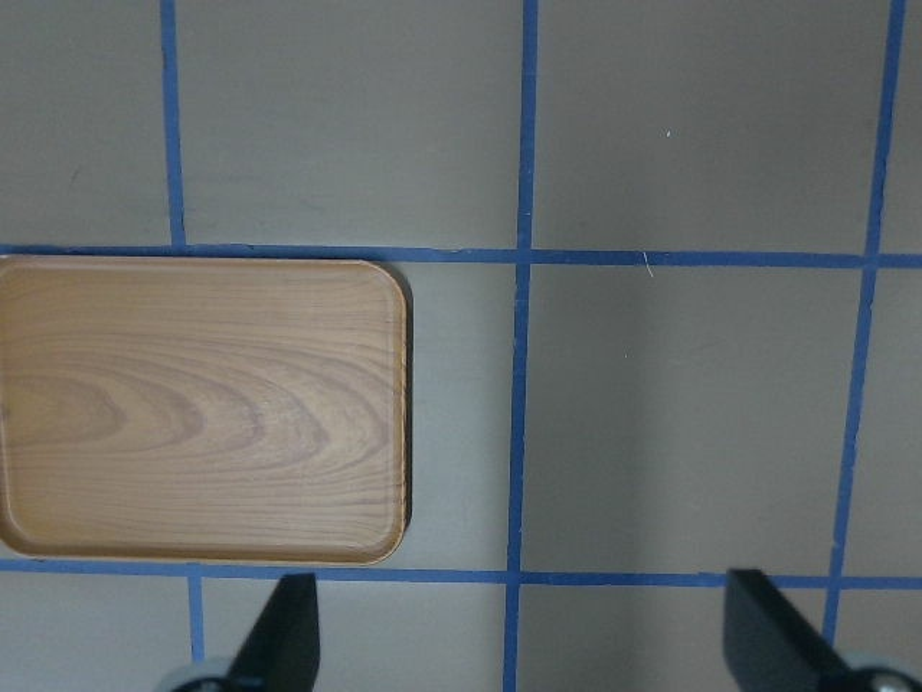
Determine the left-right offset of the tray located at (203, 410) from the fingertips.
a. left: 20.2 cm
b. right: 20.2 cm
a
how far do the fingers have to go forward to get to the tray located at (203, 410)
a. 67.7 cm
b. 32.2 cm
b
